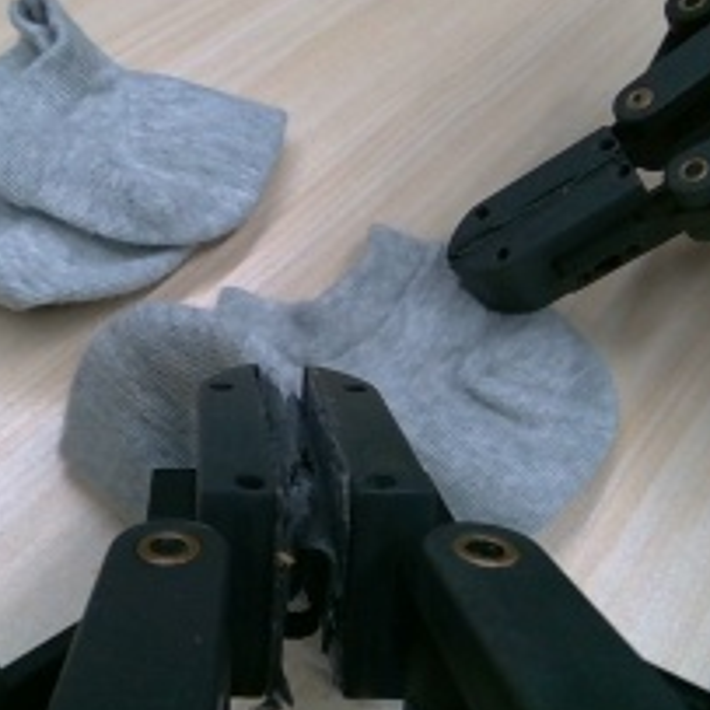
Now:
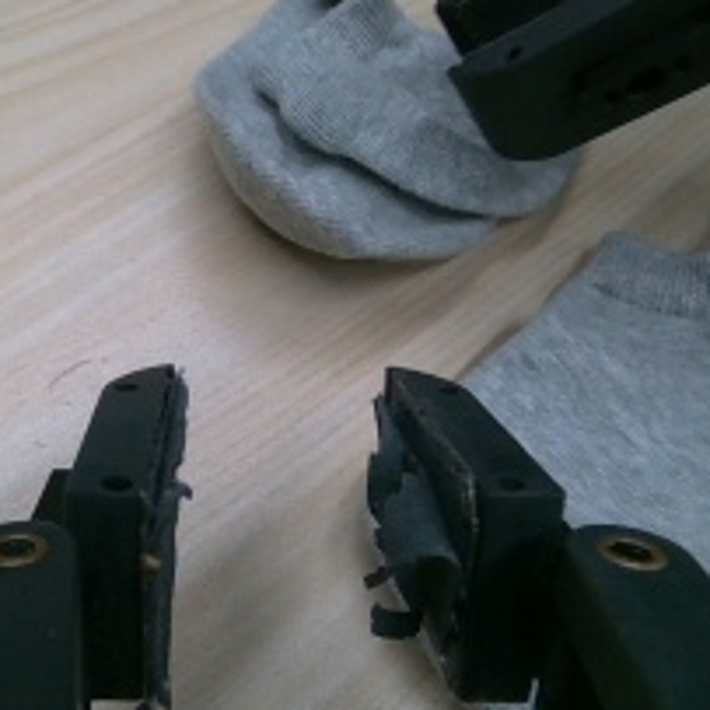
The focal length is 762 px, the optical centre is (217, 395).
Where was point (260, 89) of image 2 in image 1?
out of view
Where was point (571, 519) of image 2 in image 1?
hidden
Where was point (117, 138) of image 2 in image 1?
out of view
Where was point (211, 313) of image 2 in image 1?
out of view
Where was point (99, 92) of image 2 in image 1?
out of view
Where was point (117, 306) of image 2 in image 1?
out of view
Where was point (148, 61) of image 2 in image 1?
out of view
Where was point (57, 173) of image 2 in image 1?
out of view
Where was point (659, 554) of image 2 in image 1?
on the gripper
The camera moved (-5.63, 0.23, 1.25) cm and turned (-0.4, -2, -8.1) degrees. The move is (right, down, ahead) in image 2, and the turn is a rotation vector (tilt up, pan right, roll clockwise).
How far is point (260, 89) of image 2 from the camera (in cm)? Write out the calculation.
In image 1: out of view, so can't triangulate
Depth ≈ 17.4 cm
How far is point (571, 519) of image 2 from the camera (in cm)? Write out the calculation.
In image 1: hidden, so can't triangulate
Depth ≈ 13.6 cm
